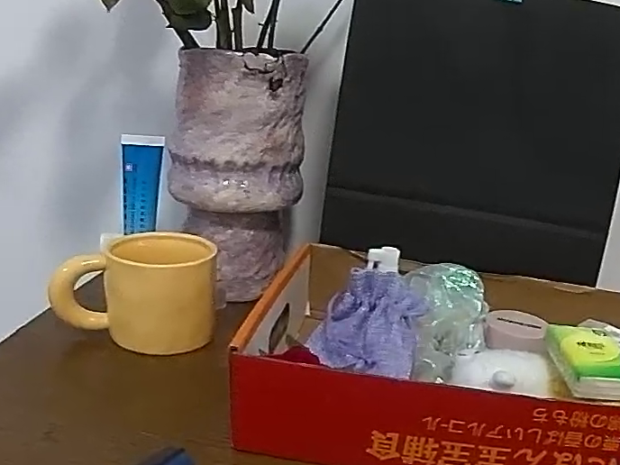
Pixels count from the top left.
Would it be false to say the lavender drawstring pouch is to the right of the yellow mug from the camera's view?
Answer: no
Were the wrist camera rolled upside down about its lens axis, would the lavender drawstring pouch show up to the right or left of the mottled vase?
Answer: left
